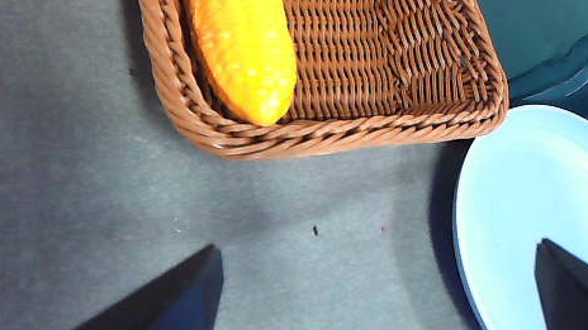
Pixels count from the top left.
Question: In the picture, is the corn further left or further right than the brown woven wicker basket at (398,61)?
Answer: left

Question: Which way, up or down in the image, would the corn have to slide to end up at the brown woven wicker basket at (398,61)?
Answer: down

